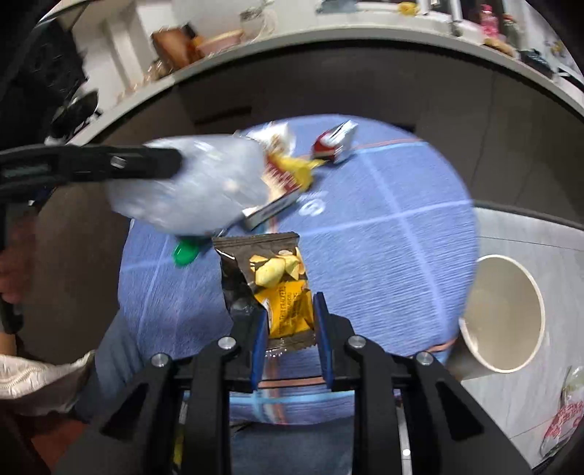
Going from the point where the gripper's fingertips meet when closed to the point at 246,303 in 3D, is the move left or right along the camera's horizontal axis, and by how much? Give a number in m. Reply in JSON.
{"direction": "left", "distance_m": 0.027}

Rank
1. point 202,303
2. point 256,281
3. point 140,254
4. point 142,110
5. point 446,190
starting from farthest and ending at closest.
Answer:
point 142,110 > point 140,254 > point 446,190 > point 202,303 > point 256,281

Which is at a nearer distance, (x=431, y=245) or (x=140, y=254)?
(x=431, y=245)

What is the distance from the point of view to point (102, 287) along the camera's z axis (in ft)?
1.982

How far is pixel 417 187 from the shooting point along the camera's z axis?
26.2 centimetres

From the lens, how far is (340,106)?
2.463ft

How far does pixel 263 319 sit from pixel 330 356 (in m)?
0.038

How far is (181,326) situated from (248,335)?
16.2cm

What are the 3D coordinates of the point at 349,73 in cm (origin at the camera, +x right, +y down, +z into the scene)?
(20.2, -60.9, 62.9)

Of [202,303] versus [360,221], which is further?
[360,221]

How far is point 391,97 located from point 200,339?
35.70 inches

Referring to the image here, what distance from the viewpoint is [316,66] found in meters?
0.636

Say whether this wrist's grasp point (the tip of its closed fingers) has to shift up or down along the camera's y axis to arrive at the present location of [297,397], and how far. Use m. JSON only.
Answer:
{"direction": "down", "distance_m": 0.084}

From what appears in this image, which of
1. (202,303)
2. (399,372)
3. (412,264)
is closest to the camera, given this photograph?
(399,372)

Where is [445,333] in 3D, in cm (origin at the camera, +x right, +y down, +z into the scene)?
(13.3, 7.9, 15.2)

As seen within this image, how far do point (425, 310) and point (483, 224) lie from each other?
105.7 cm

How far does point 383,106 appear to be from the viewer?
0.696 meters

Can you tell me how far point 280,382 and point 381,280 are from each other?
0.416 feet

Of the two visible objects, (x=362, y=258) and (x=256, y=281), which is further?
(x=362, y=258)

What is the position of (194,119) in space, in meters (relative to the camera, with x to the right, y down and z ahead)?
(-0.501, -0.622, 0.939)

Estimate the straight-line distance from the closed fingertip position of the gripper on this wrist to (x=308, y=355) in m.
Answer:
0.067

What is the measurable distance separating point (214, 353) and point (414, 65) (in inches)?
36.04

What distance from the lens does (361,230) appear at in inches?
9.46

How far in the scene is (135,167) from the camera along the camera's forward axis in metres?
0.097

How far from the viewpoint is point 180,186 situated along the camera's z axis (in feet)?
0.393

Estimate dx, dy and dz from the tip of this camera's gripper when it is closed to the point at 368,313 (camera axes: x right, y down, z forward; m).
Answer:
(0.063, 0.024, 0.050)

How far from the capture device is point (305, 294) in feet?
0.400
